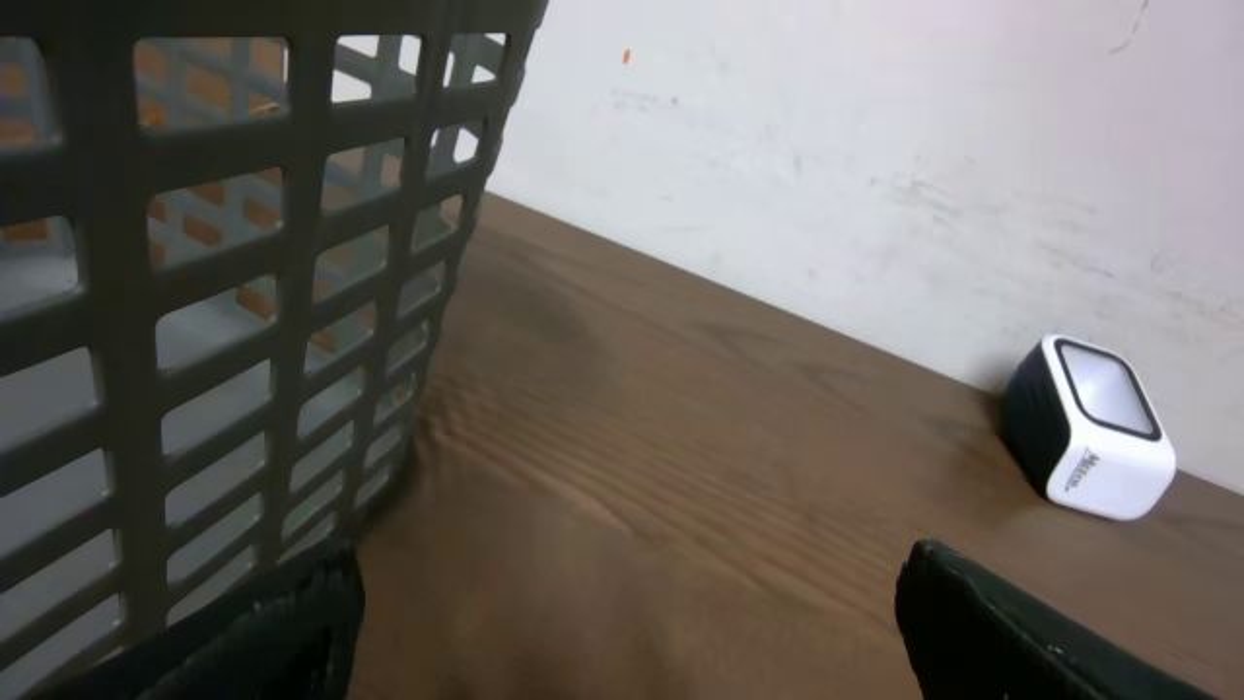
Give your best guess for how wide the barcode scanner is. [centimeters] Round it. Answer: ~11 centimeters
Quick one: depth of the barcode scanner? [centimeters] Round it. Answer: ~44 centimeters
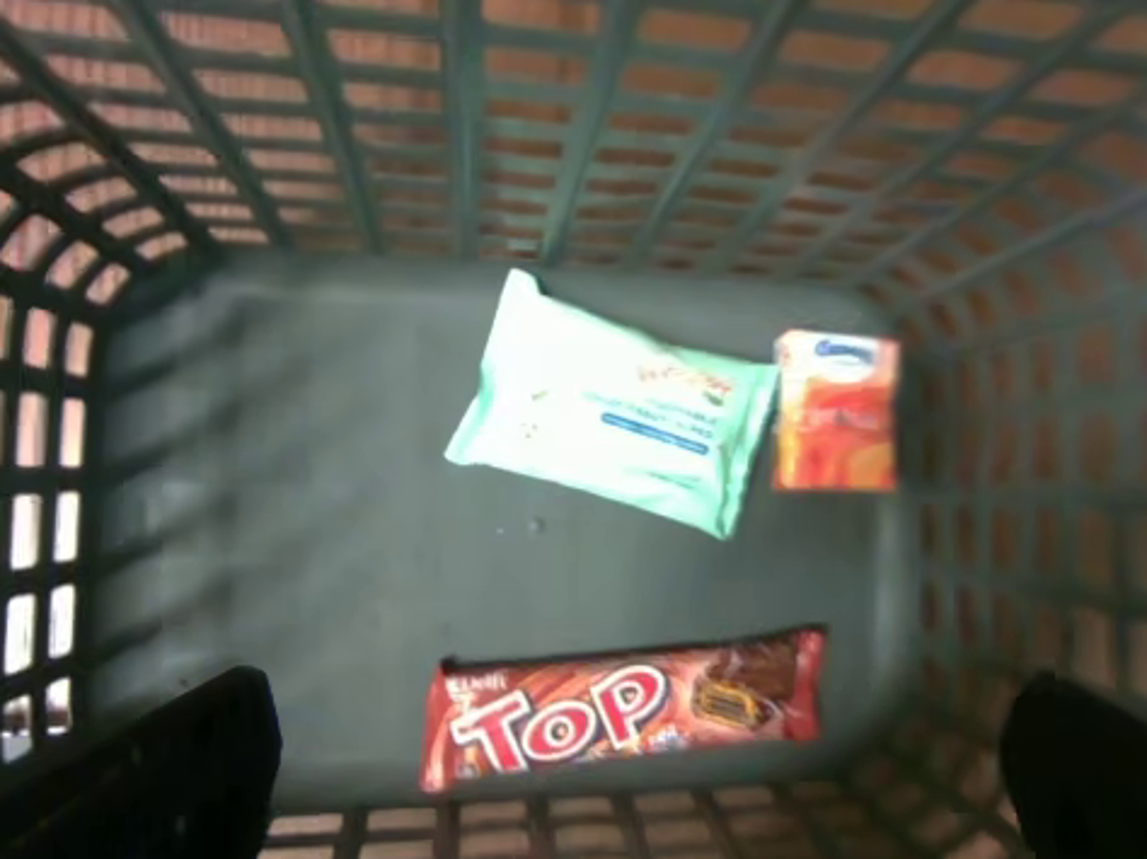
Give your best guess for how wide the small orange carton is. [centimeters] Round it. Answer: ~5 centimeters
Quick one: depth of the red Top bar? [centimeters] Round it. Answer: ~34 centimeters
